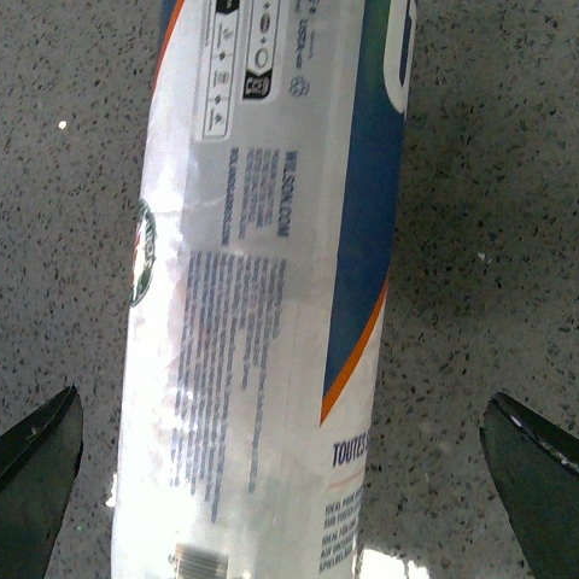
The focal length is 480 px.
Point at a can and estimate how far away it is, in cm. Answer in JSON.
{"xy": [258, 303], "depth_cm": 11.2}
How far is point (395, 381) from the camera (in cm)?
16.9
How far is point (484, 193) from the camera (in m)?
0.16
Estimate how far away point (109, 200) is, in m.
0.21
